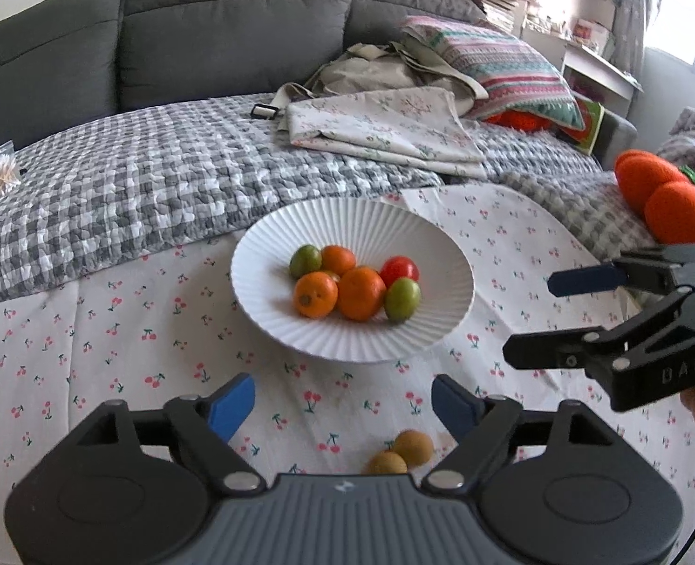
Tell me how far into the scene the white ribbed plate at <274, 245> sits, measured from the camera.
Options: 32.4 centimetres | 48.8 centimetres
32.4 centimetres
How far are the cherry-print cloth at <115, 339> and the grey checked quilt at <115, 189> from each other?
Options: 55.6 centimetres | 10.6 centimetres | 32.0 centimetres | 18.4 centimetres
18.4 centimetres
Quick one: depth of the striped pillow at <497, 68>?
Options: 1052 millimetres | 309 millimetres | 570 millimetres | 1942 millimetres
570 millimetres
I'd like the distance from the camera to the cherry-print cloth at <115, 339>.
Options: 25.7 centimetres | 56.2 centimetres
25.7 centimetres
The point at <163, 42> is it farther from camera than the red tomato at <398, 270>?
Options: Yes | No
Yes
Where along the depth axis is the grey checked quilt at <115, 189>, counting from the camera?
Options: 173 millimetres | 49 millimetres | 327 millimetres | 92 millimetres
327 millimetres
